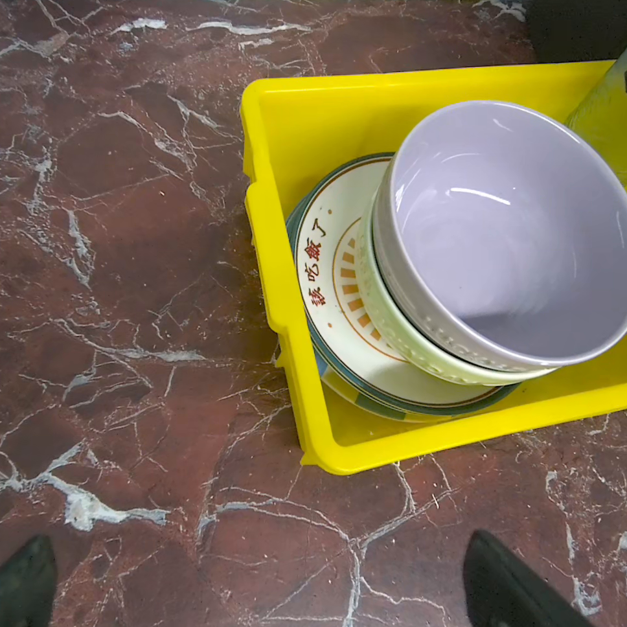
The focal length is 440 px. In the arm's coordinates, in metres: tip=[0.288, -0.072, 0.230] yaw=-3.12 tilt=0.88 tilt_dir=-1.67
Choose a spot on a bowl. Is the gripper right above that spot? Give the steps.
Bowl: pixel (508, 238)
Spot straight below the gripper: (210, 522)
Gap right in the picture ≈ 0.196 m
Gap up in the picture ≈ 0.167 m
Picture right, in the arm's axes = (cos(yaw), sin(yaw)) = (cos(-3.12), sin(-3.12)) = (-1.000, -0.022)
Picture up, in the arm's axes = (-sin(yaw), cos(yaw)) = (0.022, -1.000)
Move = gap right × picture right + gap up × picture up = 0.196 × (-1.000, -0.022) + 0.167 × (0.022, -1.000) = (-0.192, -0.171) m
Target = tip + move = (0.288, -0.072) + (-0.192, -0.171) = (0.096, -0.243) m
Length of the move = √((-0.192)² + (-0.171)²) = 0.257 m
Lined up (within 0.02 m)? 0.257 ≥ 0.02, so no
